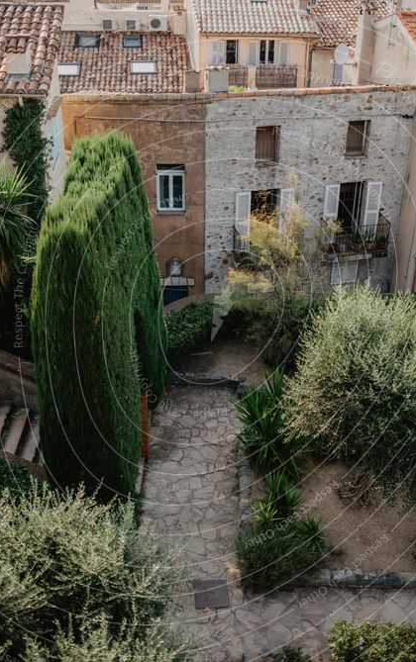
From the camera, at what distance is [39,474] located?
1461 cm

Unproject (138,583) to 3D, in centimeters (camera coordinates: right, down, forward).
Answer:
(-97, 351, 1060)

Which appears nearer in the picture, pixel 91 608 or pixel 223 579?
pixel 91 608

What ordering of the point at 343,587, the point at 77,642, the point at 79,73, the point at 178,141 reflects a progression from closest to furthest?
the point at 77,642 < the point at 343,587 < the point at 178,141 < the point at 79,73

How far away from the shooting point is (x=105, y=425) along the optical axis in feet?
43.2

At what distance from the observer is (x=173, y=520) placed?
1553 centimetres

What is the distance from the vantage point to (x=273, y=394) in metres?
17.4

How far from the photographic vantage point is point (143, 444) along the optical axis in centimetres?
1720

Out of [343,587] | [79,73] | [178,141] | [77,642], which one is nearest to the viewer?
[77,642]

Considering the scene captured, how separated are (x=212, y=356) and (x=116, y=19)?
22999 mm

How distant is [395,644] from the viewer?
1199cm

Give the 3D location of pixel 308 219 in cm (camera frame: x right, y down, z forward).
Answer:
(324, -360, 2460)

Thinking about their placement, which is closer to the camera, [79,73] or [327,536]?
[327,536]

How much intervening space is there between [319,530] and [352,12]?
93.5 ft

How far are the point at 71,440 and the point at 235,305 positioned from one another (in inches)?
355

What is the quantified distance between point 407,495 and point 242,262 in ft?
37.1

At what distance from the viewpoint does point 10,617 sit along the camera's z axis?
984cm

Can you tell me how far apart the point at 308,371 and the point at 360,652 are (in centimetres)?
544

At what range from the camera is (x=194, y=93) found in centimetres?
2280

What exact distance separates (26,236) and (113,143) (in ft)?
9.90

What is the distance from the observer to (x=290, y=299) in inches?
809

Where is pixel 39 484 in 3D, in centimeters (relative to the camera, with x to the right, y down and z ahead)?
(-313, 285, 1420)

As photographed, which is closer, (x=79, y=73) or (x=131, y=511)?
(x=131, y=511)
